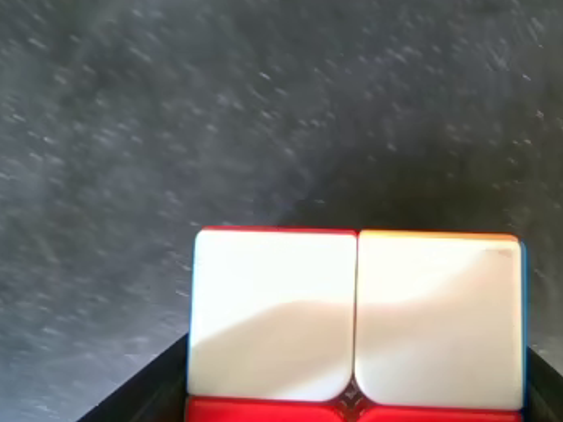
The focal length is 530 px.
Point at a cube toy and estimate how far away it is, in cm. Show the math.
Position in the image: (379, 310)
Edge pixels: (189, 348), (525, 348)
Apparent size = 525 - 189 = 336 px
True size: about 5.1 cm
Depth = focal length * true size / apparent size = 530 * 5.1 / 336 = 8.0 cm
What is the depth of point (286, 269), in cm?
8.2
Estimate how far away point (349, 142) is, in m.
0.129
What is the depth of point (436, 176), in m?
0.126
